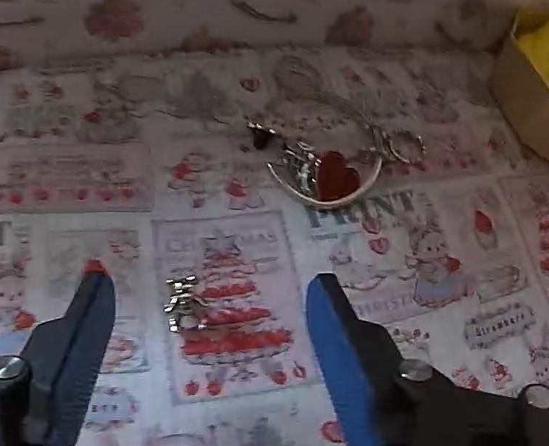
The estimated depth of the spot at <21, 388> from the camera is 67 mm.
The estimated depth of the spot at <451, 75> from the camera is 254 mm.
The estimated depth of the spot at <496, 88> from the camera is 249 mm.
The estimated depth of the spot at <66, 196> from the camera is 169 mm.
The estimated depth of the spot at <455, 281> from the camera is 187 mm.
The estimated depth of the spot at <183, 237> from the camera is 174 mm.
